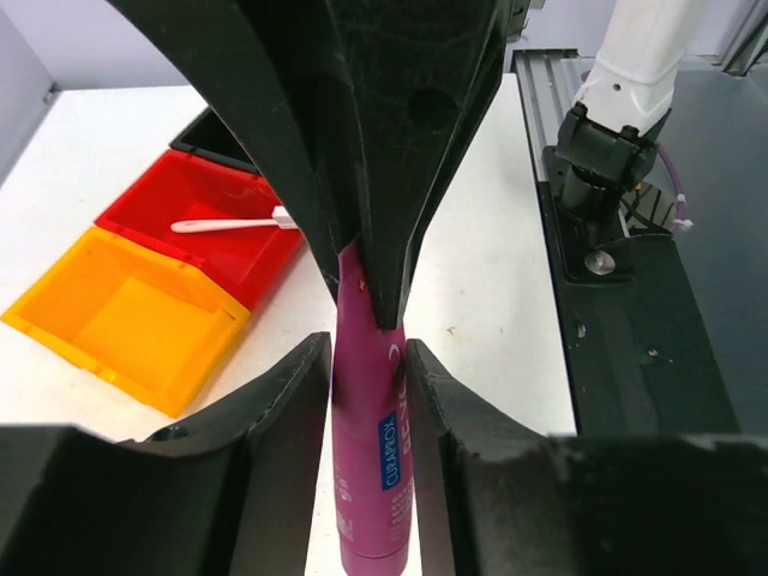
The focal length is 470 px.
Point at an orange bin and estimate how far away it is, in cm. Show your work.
Position in the image: (129, 312)
Endpoints: (53, 266), (215, 364)
Size in the image = √((215 − 53)² + (364 − 266)²) = 189 px
Actual size ≈ 18.5 cm
Distance = focal length × actual size / size in the image = 470 × 18.5 / 189 = 46.0 cm
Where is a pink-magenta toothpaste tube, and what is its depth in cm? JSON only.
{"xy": [369, 405], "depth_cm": 13.8}
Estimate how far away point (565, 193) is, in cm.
51.4
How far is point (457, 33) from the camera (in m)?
0.060
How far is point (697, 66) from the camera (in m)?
0.664
